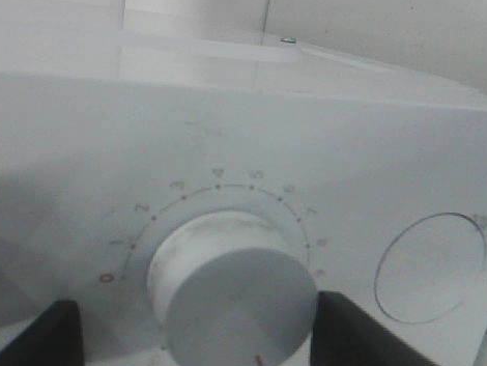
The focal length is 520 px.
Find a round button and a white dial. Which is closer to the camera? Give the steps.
Round button: at (430, 266), depth ≈ 14.4 cm
White dial: at (231, 307), depth ≈ 11.4 cm
Compare the depths: 11.4 < 14.4
Closer: white dial
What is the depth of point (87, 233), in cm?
11.6
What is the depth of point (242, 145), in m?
0.117
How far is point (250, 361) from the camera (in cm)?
12.1
